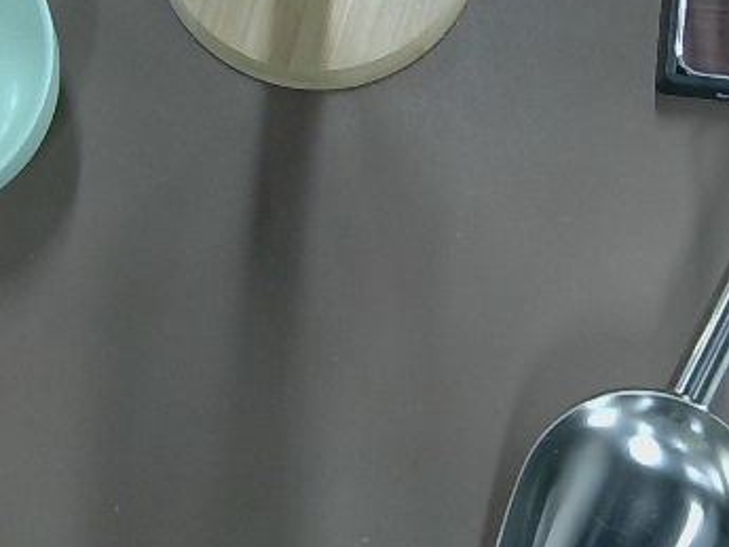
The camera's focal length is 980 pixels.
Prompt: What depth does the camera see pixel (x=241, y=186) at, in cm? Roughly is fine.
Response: 44 cm.

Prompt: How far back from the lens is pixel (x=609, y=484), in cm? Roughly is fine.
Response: 39 cm.

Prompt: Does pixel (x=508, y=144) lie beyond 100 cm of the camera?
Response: No.

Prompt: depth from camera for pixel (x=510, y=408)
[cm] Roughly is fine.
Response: 42 cm.

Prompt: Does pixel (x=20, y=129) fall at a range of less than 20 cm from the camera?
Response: No.

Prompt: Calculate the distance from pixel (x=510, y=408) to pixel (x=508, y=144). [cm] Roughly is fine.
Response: 12 cm.

